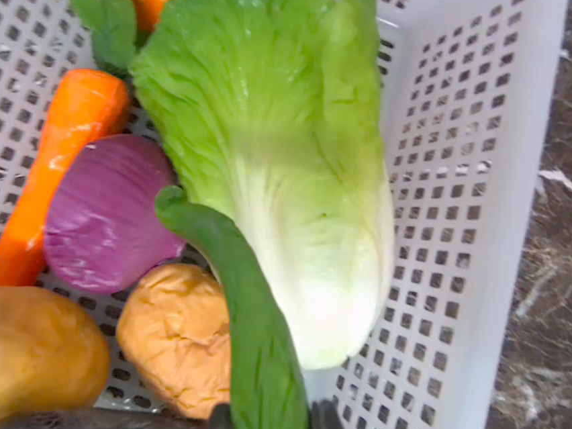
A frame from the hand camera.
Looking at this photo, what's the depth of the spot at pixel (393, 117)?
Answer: 295 mm
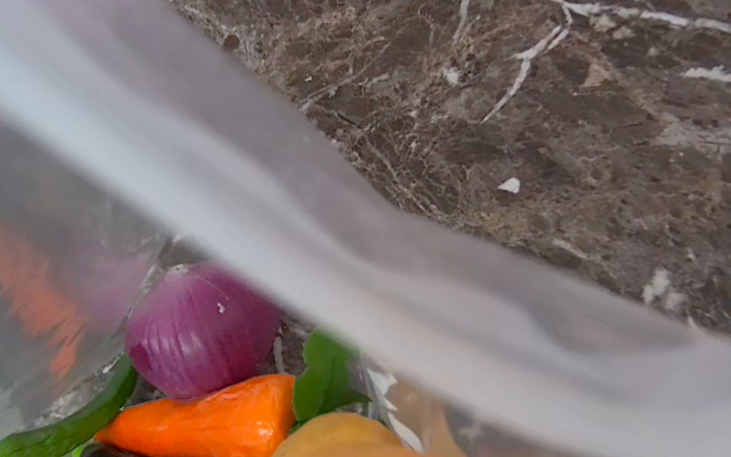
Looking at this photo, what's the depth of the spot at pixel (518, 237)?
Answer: 299 mm
